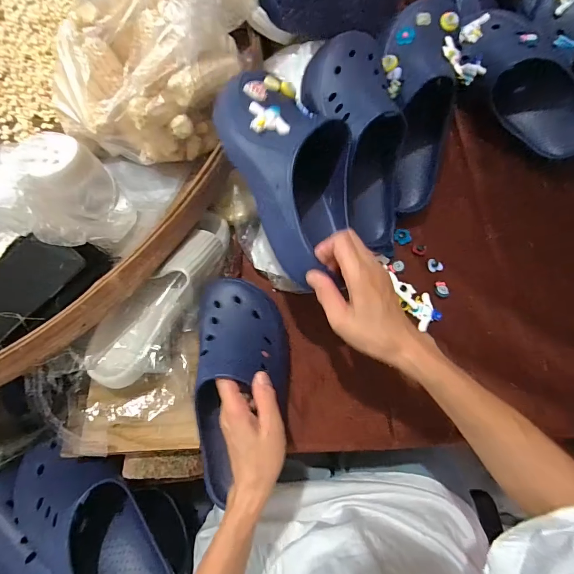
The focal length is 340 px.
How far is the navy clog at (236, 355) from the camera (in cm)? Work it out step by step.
Endpoints: (236, 279), (223, 509)
Physical size ≈ 27.1 cm
Size in pixels = √((236 − 223)² + (509 − 279)²) = 230 px
Depth = focal length × physical size / size in pixels = 340 × 27.1 / 230 = 40.1 cm
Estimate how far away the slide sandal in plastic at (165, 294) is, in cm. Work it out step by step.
Endpoints: (230, 233), (88, 376)
Physical size ≈ 25.6 cm
Size in pixels = √((230 − 88)² + (376 − 233)²) = 202 px
Depth = focal length × physical size / size in pixels = 340 × 25.6 / 202 = 43.1 cm
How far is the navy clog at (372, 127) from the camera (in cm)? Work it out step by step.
Endpoints: (319, 48), (391, 255)
Physical size ≈ 28.7 cm
Size in pixels = √((391 − 319)² + (255 − 48)²) = 219 px
Depth = focal length × physical size / size in pixels = 340 × 28.7 / 219 = 44.6 cm
